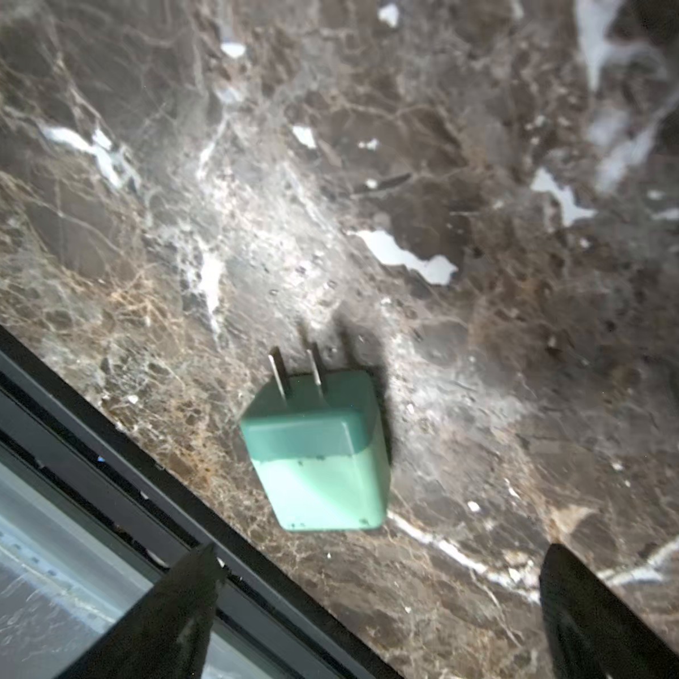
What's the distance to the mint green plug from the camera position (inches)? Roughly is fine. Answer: Approx. 4 in
